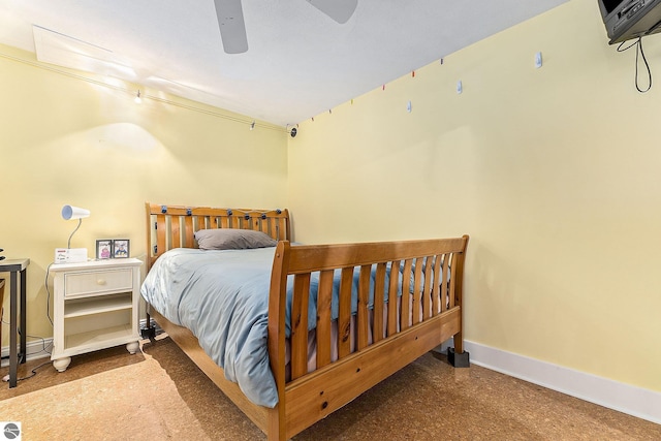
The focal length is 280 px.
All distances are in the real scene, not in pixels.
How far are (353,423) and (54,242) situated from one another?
8.54ft

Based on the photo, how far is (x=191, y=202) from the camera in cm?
296

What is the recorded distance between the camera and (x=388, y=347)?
144 cm

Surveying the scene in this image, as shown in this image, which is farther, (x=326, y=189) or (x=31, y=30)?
(x=326, y=189)

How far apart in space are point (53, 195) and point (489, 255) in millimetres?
3387

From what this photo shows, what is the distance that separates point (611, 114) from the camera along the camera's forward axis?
1575 millimetres

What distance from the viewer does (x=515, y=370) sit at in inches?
73.5

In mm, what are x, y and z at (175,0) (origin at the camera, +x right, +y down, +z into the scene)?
(-903, -1278, 1627)

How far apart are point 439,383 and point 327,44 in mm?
2435

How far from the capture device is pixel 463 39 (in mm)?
2033

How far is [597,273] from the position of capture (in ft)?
5.29

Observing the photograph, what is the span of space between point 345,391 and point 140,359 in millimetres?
1788

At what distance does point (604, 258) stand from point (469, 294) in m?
0.81

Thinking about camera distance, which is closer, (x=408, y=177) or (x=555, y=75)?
(x=555, y=75)

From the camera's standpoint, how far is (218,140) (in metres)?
3.14

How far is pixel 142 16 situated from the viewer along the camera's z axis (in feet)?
5.76

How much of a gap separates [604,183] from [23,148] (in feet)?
12.9

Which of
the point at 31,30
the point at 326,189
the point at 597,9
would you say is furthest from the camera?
the point at 326,189

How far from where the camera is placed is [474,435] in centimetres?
133

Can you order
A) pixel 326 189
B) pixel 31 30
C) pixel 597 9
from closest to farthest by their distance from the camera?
1. pixel 597 9
2. pixel 31 30
3. pixel 326 189

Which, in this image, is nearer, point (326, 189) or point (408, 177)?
point (408, 177)

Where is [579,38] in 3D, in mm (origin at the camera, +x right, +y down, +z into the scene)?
(1480, -1078, 1661)

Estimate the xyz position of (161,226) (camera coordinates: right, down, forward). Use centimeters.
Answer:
(-162, 6, 269)
